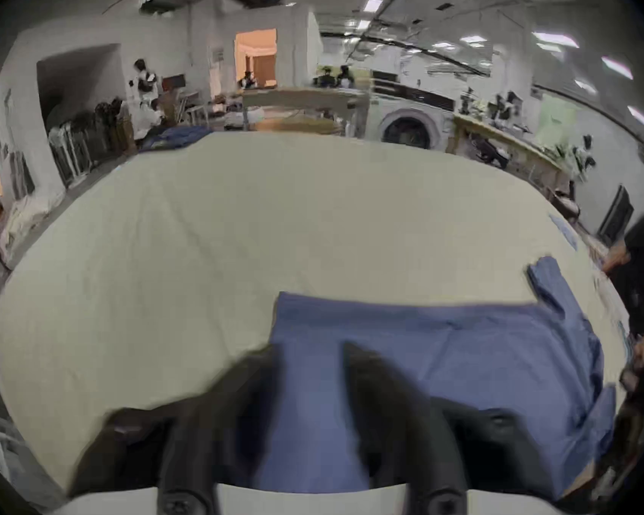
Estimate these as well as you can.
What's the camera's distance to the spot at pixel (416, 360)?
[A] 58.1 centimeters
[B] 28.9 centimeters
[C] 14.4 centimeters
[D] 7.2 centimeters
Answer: C
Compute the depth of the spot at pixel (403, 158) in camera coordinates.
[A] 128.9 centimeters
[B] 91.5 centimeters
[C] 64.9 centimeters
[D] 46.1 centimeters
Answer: C
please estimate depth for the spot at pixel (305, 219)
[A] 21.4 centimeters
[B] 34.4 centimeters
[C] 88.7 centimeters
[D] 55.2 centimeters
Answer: B
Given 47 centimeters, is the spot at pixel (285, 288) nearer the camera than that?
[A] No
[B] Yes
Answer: B
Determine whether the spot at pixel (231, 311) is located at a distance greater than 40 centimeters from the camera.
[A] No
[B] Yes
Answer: A
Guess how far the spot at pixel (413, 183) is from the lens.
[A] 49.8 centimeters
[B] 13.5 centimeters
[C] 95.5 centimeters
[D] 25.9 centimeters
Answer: A
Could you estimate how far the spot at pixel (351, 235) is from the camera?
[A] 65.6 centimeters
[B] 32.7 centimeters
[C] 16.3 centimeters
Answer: B
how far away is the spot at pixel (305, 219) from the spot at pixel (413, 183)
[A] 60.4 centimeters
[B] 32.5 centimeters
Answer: B
